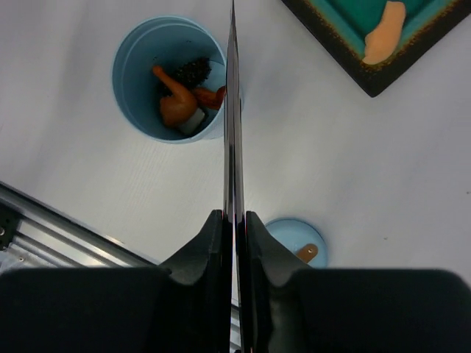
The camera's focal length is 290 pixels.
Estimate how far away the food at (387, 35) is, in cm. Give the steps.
Physical size ~ 3.1 cm
Edges: (375, 28), (398, 41)
Size in pixels = sqrt((398 - 375)**2 + (41 - 28)**2) = 26 px
Distance from the camera = focal length * physical size / size in pixels = 290 * 3.1 / 26 = 34.6 cm
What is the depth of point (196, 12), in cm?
37.6
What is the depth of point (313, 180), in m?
0.398
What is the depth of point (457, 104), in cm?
36.5
